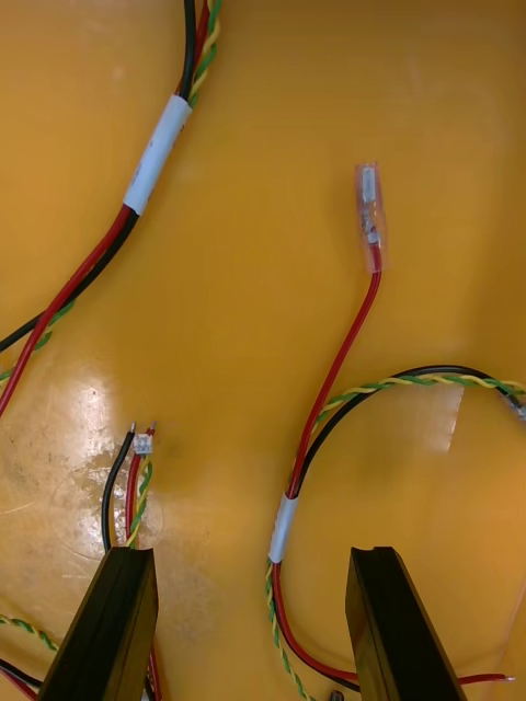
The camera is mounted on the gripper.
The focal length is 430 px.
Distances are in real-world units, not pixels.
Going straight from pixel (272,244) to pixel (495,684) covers 17 cm.
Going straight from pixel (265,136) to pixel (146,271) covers 4 cm.
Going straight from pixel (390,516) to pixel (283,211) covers 9 cm.
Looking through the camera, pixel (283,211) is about 10 cm away.
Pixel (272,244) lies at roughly 10 cm from the camera.
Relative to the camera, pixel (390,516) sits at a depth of 13 cm.
